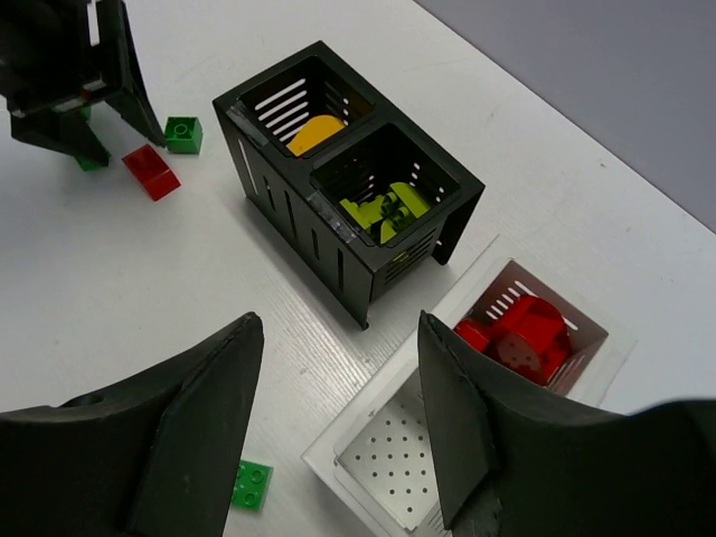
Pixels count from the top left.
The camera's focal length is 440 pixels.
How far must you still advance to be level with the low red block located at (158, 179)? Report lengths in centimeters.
around 26.6cm

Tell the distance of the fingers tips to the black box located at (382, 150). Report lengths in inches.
around 9.2in

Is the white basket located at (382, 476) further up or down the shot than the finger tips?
down

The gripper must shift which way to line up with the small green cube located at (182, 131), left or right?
left

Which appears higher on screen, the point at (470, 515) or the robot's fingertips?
the robot's fingertips

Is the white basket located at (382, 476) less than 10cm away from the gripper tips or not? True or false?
false

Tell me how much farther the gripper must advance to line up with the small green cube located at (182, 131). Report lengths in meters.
around 0.329m

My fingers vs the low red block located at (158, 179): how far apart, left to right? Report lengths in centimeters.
left by 19.6cm

